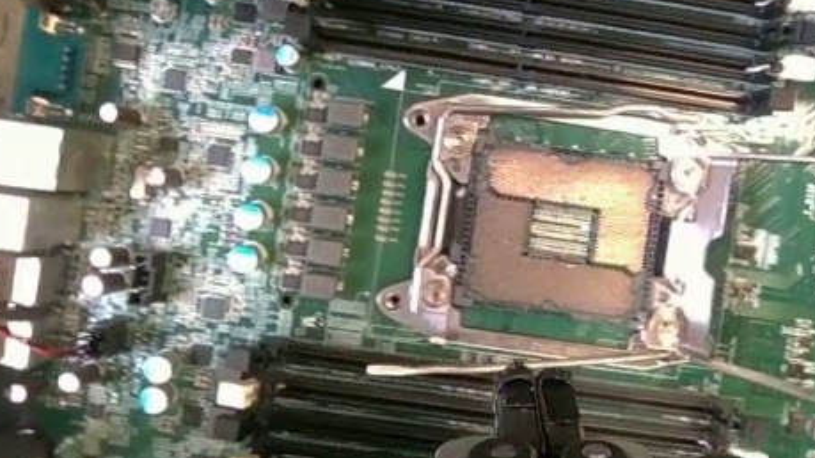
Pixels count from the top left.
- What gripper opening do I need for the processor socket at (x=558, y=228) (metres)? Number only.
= 0.055
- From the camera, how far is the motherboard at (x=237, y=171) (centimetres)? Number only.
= 20.8
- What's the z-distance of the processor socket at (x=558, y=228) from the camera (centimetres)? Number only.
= 21.0
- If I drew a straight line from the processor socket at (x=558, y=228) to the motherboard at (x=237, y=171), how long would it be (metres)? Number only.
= 0.097
